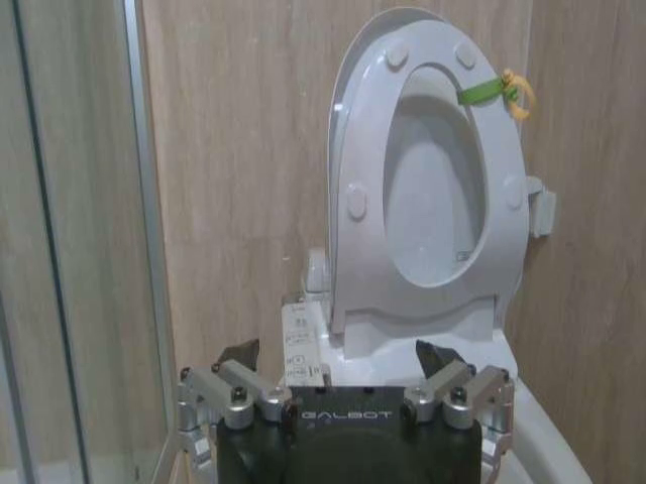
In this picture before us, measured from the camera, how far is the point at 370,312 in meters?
0.652

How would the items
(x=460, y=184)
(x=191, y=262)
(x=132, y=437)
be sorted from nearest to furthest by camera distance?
(x=460, y=184) → (x=132, y=437) → (x=191, y=262)

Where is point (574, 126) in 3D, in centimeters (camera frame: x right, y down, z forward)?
(64.8, -23.2, 84.1)

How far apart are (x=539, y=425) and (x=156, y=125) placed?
1024 mm

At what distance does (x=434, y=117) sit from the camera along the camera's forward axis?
2.179ft

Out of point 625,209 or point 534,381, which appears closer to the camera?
point 625,209

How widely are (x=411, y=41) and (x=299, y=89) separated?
41.2cm

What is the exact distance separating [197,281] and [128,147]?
31.8 cm

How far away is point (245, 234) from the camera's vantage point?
3.112 feet

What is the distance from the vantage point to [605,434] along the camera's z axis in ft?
2.635

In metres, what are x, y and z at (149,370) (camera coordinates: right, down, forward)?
(-0.478, 0.255, 0.886)

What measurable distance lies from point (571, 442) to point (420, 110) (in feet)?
2.688

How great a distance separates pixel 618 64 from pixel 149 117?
1.141 meters

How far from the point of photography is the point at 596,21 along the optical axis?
77.9cm

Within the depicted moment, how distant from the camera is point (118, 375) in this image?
76.3cm

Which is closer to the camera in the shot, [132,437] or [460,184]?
[460,184]

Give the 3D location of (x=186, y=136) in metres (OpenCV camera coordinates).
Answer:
(-0.383, -0.225, 0.898)

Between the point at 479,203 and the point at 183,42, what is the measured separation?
79.3cm

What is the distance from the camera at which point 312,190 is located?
3.149 ft

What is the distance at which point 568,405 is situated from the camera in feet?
2.943

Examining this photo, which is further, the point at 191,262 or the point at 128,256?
the point at 191,262

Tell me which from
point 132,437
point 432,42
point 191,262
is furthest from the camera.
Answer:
point 191,262

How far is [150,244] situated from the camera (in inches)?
35.23
